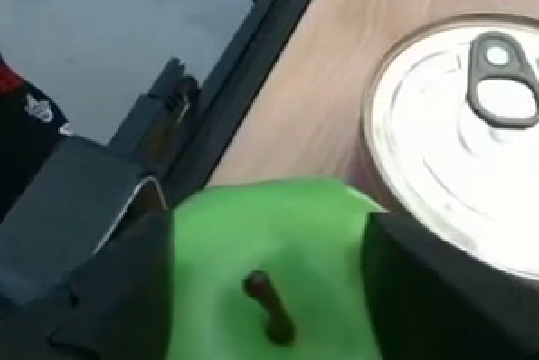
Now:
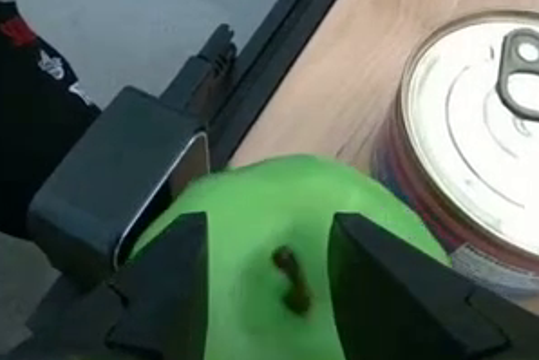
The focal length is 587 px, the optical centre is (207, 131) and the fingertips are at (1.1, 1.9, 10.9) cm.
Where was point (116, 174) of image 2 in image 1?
[58, 230]
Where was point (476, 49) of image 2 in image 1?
[442, 58]
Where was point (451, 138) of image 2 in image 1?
[420, 155]
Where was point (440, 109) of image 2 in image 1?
[407, 125]
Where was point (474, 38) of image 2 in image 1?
[439, 47]
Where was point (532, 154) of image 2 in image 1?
[510, 164]
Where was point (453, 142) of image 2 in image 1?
[422, 158]
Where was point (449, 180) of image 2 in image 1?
[419, 199]
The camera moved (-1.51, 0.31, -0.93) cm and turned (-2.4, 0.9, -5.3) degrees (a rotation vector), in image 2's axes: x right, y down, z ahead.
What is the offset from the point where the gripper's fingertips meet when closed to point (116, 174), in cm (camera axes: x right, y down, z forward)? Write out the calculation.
Match in image 1: (58, 230)
Lens distortion: small
Without the rotation = (58, 230) rotated by (2.4, -0.9, 5.3) degrees = (42, 191)
Shift in x = 42 - 116 = -74 px
Pixels from centre = 42 - 207 = -165 px
Depth = (focal length * move right - pixels from centre * move ahead) / shift = (587 * (-1.51) - (-165) * (-0.93)) / (-74) = (-886.37 - 153.45) / (-74) = -1039.82 / (-74) = 14.1 cm
Right of the camera = (x - centre x) * depth / focal length = (116 - 207) * 14.1 / 587 = -2.2 cm
Down from the camera = (y - centre y) * depth / focal length = (174 - 131) * 14.1 / 587 = 1.0 cm
From the fingertips = (right, down, depth) - fingertips = (-2.2, 1.0, 14.1) - (1.1, 1.9, 10.9) = (-3.3, -0.9, 3.2) cm
Between the fingers? no
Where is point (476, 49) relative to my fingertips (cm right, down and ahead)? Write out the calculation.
Match in image 1: (442, 58)
Lens distortion: small
Without the rotation = (442, 58) rotated by (2.4, -0.9, 5.3) degrees = (439, 55)
Shift in x = 439 - 476 = -37 px
Pixels from centre = 439 - 207 = 232 px
Depth = (focal length * move right - pixels from centre * move ahead) / shift = (587 * (-1.51) - 232 * (-0.93)) / (-37) = (-886.37 - (-215.76)) / (-37) = -670.61 / (-37) = 18.1 cm
Right of the camera = (x - centre x) * depth / focal length = (476 - 207) * 18.1 / 587 = 8.3 cm
Down from the camera = (y - centre y) * depth / focal length = (49 - 131) * 18.1 / 587 = -2.5 cm
From the fingertips = (right, down, depth) - fingertips = (8.3, -2.5, 18.1) - (1.1, 1.9, 10.9) = (7.2, -4.4, 7.2) cm
Between the fingers? no
